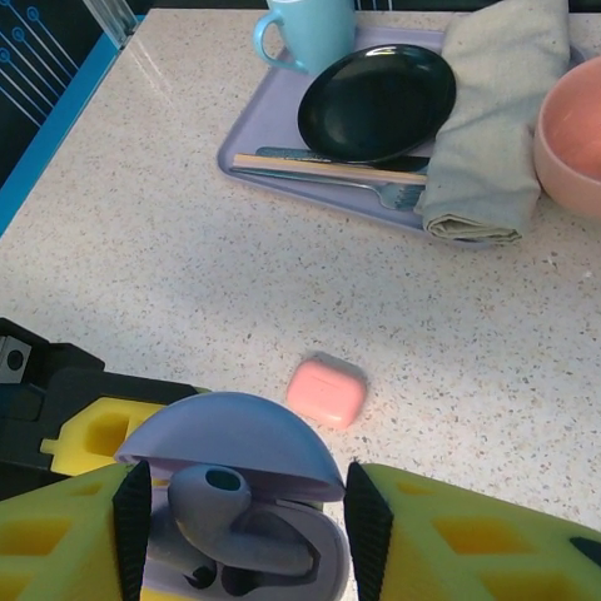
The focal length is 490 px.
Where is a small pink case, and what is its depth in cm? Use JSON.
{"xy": [326, 395], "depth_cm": 38.2}
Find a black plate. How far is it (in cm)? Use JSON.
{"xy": [383, 99], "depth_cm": 48.1}
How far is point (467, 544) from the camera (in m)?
0.070
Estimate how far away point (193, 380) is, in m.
0.452
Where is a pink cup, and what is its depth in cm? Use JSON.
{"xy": [586, 130], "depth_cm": 37.8}
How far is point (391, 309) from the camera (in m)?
0.411
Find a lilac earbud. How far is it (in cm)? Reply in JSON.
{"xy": [208, 495], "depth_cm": 8.9}
